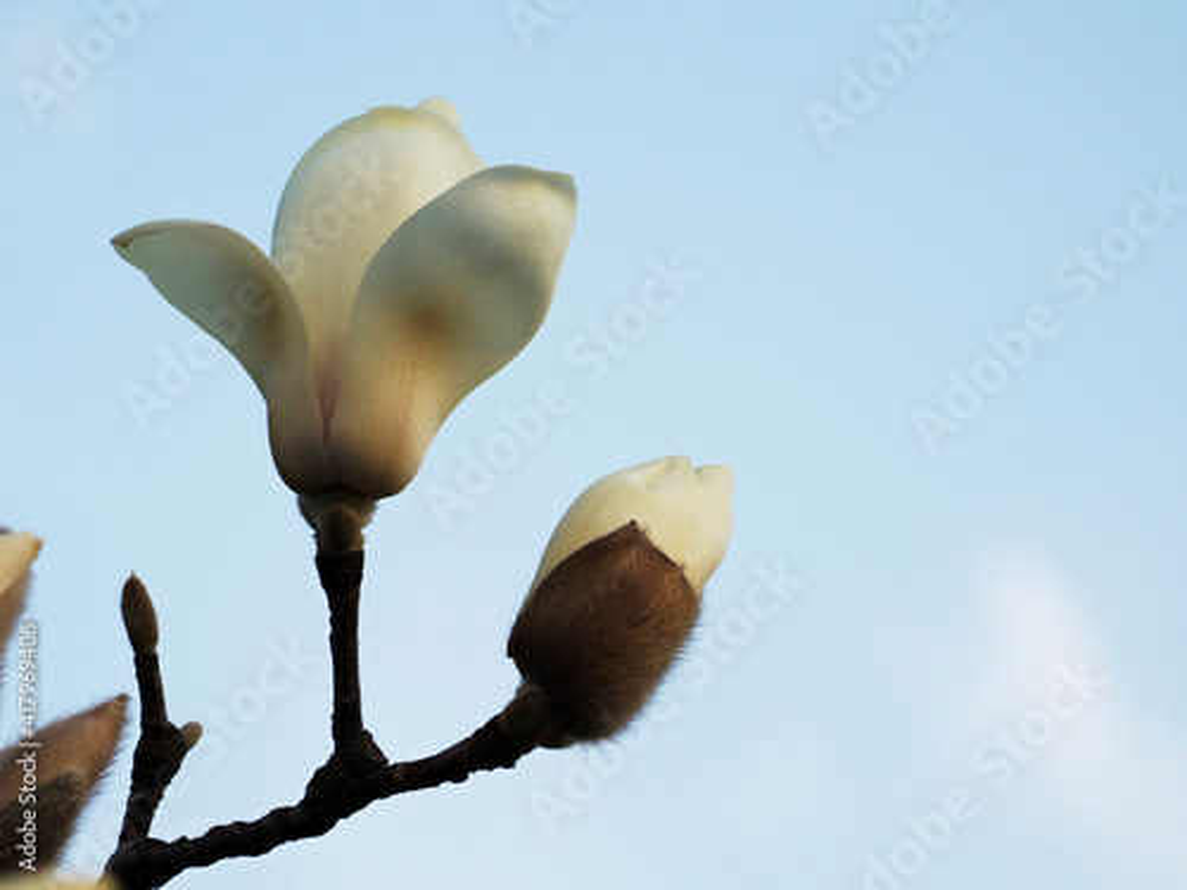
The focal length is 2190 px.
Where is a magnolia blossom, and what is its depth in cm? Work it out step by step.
Location: (373, 290)
Endpoints: (255, 380), (540, 172)
Size in the image = √((540 − 255)² + (380 − 172)²) = 353 px
Physical size ≈ 7.1 cm
Distance = focal length × physical size / size in the image = 2190 × 7.1 / 353 = 44.0 cm
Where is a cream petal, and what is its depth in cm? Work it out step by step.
Location: (445, 316)
Endpoints: (340, 480), (540, 172)
Size in the image = √((540 − 340)² + (480 − 172)²) = 367 px
Physical size ≈ 7.4 cm
Distance = focal length × physical size / size in the image = 2190 × 7.4 / 367 = 44.2 cm
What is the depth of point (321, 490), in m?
0.449
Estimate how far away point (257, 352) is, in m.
0.447
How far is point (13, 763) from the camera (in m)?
0.381
